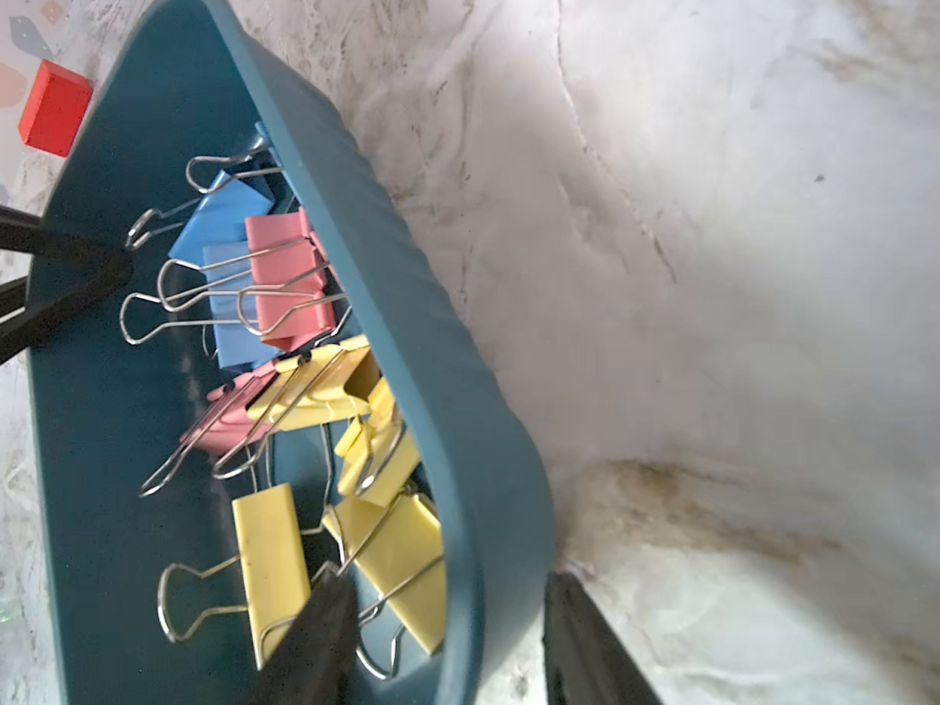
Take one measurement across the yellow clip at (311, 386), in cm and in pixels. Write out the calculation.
True size ≈ 2.1 cm
Opposite edges: (305, 362), (322, 422)
Size in the image = √((322 − 305)² + (422 − 362)²) = 62 px
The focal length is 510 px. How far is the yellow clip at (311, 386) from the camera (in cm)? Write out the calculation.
Depth = focal length × true size ÷ size in the image = 510 × 2.1 ÷ 62 = 17.3 cm
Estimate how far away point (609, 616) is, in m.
0.132
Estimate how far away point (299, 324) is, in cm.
18.7
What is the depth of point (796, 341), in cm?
11.6
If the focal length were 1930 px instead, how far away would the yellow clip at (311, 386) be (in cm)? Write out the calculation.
Depth = focal length × true size ÷ size in the image = 1930 × 2.1 ÷ 62 = 65.4 cm
